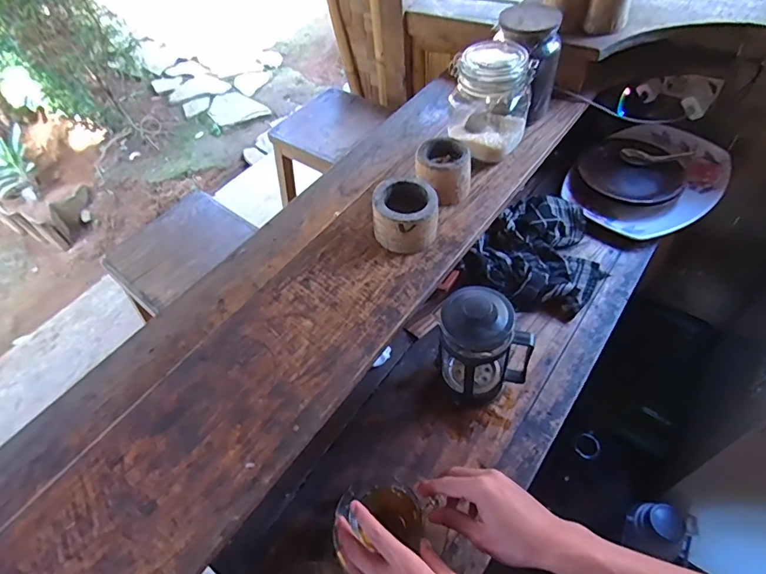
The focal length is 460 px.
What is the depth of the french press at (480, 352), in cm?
61.5
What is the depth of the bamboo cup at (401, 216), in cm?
64.9
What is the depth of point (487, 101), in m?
0.66
